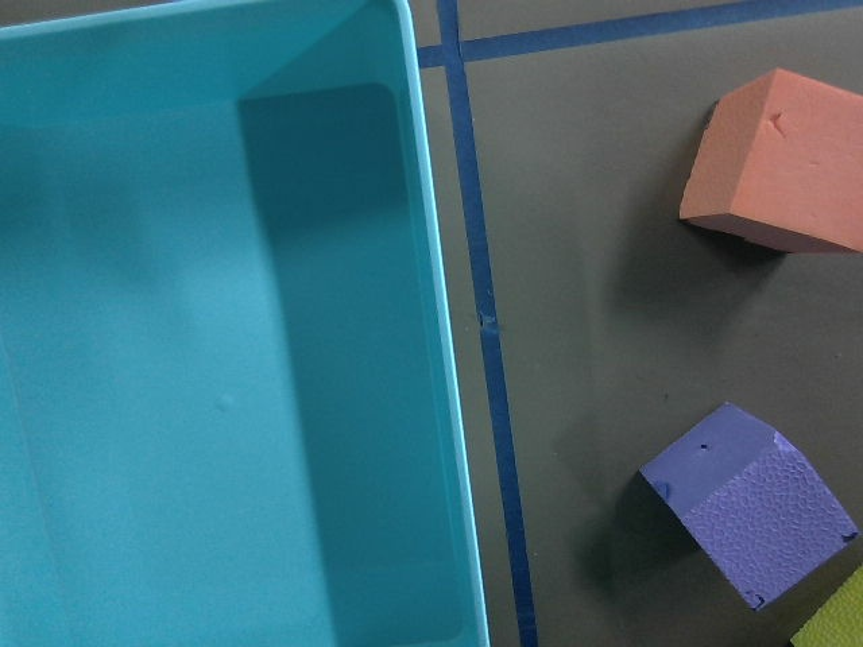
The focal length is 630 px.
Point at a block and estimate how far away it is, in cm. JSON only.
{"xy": [742, 488], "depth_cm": 28.2}
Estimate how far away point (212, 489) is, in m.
0.34
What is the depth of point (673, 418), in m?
0.33
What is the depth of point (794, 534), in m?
0.28
